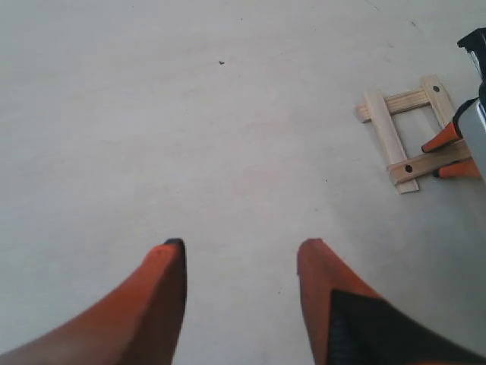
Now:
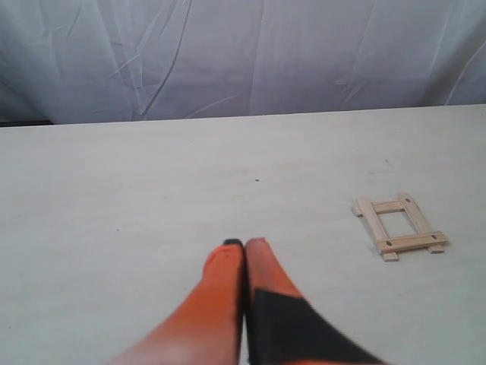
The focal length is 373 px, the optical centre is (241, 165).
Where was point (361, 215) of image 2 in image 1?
[369, 121]
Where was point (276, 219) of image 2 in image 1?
[248, 131]
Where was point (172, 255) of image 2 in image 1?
[87, 202]
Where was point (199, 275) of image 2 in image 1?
[128, 234]
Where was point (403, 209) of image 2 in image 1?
[429, 103]
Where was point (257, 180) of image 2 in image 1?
[221, 63]
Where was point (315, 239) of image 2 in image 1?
[303, 161]
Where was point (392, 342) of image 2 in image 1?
hidden
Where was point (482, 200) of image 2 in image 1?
out of view
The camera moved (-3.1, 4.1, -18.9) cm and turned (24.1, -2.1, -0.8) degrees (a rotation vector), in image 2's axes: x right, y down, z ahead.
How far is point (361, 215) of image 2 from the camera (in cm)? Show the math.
Match in image 1: (369, 121)
Lens distortion: small
Corrected for the turn = (369, 121) rotated by (-24.1, 2.1, 0.8) degrees = (390, 284)
Shift in y = 284 − 215 = 69 px
Pixels from centre = 284 − 165 = 119 px
Depth = (focal length × move down − pixels from centre × move ahead) ÷ shift = (373 × 4.1 − 119 × (-18.9)) ÷ 69 = (1529.3 − (-2249.1)) ÷ 69 = 3778.4 ÷ 69 = 54.8 cm
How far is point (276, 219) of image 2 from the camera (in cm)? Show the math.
Match in image 1: (248, 131)
Lens distortion: small
Corrected for the turn = (248, 131) rotated by (-24.1, 2.1, 0.8) degrees = (262, 293)
Shift in y = 293 − 219 = 74 px
Pixels from centre = 293 − 165 = 128 px
Depth = (focal length × move down − pixels from centre × move ahead) ÷ shift = (373 × 4.1 − 128 × (-18.9)) ÷ 74 = (1529.3 − (-2419.2)) ÷ 74 = 3948.5 ÷ 74 = 53.4 cm
